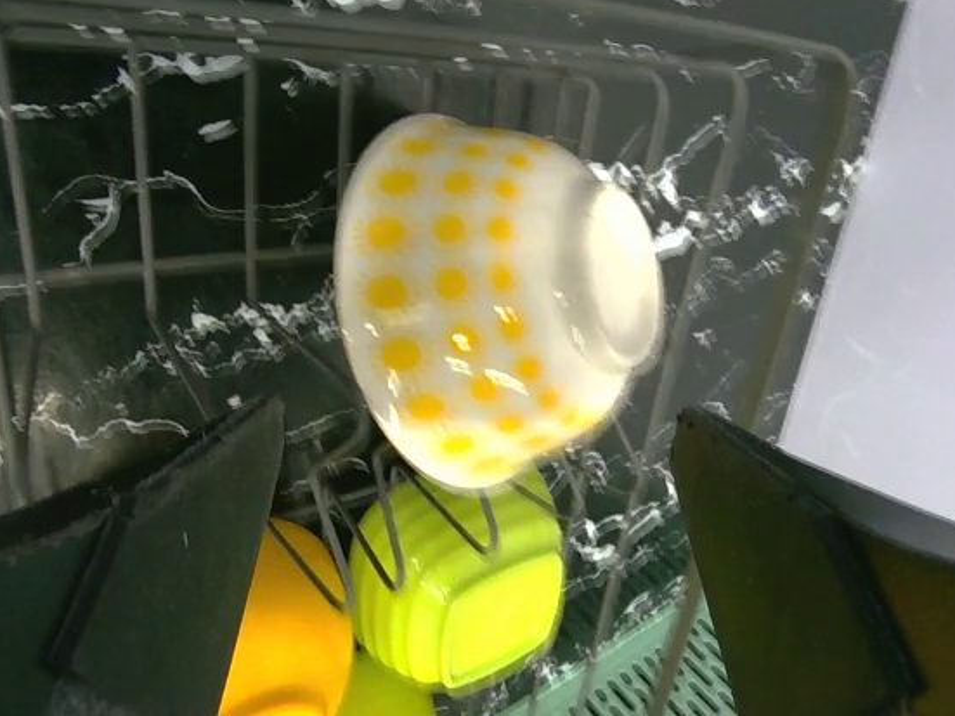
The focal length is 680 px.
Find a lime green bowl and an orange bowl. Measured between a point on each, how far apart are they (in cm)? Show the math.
Lime green bowl: pixel (460, 576), depth ≈ 26.5 cm
Orange bowl: pixel (286, 630), depth ≈ 22.5 cm
Gap across the image ≈ 5.7 cm
Depth gap = 26.5 - 22.5 = 4.0 cm
Total distance = sqrt(gap across the image^2 + depth gap^2) = sqrt(5.7^2 + 4.0^2) = 7.0 cm
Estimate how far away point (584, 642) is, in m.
0.49
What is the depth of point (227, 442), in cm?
10.7
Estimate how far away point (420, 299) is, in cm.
17.4
